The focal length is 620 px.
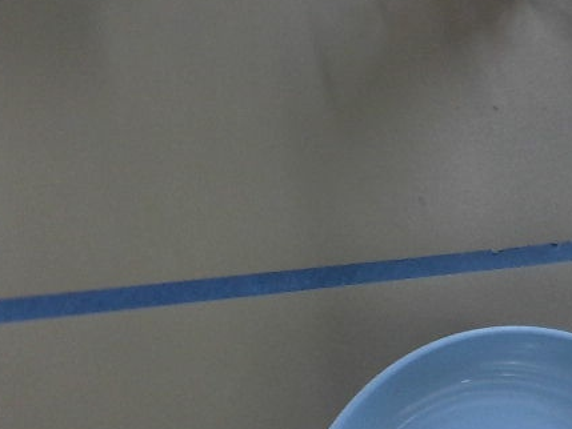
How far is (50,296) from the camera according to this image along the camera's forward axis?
24.6 cm

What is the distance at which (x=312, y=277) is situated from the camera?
0.265 m

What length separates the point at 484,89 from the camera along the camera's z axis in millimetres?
320

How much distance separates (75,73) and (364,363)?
183 mm

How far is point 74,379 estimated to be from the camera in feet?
0.771

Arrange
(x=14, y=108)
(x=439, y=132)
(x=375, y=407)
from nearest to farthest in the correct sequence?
(x=375, y=407)
(x=14, y=108)
(x=439, y=132)

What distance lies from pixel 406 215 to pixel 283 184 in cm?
5.8

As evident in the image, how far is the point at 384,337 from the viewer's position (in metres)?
0.259

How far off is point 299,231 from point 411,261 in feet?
0.171

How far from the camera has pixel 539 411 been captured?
250mm

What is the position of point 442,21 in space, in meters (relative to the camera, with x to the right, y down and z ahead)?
(0.084, -0.104, 0.333)

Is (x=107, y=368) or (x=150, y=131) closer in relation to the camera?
(x=107, y=368)

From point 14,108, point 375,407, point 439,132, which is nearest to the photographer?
point 375,407

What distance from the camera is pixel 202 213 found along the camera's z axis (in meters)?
0.269

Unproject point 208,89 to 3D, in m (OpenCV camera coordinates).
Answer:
(-0.036, -0.059, 0.294)

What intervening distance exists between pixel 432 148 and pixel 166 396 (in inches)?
6.61

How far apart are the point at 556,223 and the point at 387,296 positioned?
96 millimetres

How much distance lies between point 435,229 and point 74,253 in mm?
158

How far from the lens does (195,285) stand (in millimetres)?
256

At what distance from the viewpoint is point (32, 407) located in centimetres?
22.9

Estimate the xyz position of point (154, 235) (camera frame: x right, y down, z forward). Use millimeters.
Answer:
(-56, 9, 262)

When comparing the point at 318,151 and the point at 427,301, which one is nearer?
the point at 427,301

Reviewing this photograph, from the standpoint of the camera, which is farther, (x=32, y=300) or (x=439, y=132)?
(x=439, y=132)
